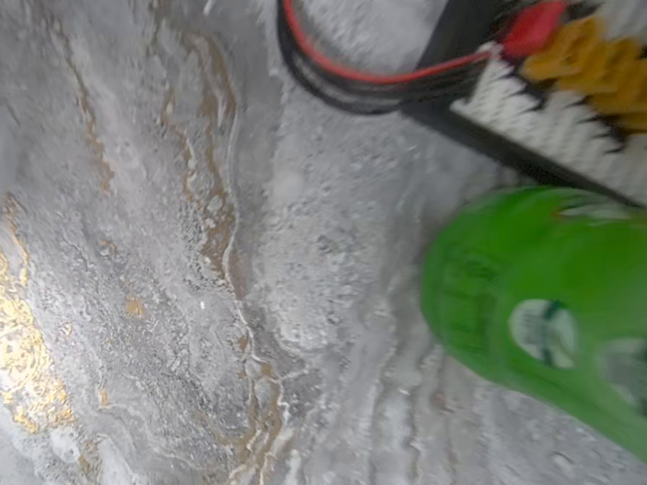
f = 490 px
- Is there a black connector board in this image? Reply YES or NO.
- YES
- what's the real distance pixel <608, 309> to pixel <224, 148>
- 120 millimetres
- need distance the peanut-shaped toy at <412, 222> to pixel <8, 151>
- I can't answer that: there isn't a peanut-shaped toy in the photo.
